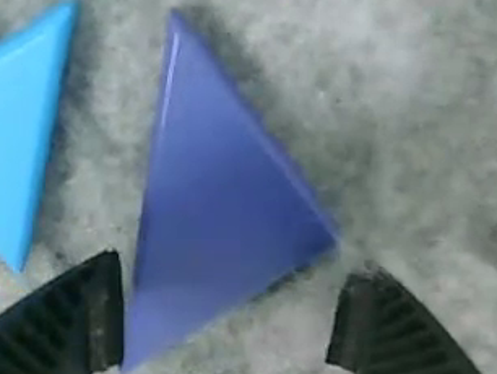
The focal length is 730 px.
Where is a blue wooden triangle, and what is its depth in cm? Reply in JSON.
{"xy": [233, 218], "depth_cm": 12.3}
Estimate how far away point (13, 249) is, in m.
0.12
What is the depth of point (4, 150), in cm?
11.7
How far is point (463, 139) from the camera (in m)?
0.12
